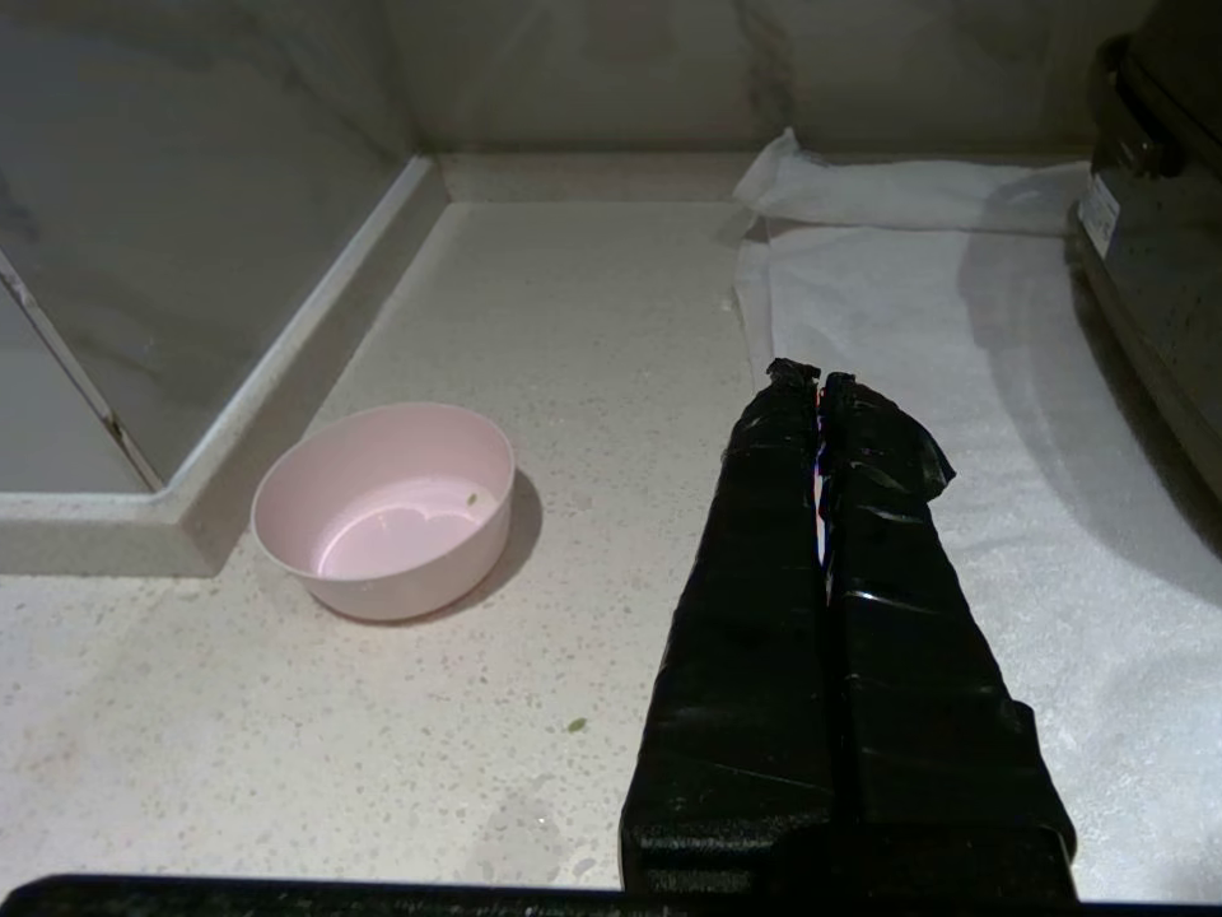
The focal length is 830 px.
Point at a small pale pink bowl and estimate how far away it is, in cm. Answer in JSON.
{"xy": [381, 501], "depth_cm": 42.5}
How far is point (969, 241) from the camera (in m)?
0.585
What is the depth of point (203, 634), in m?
0.376
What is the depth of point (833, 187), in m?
0.613
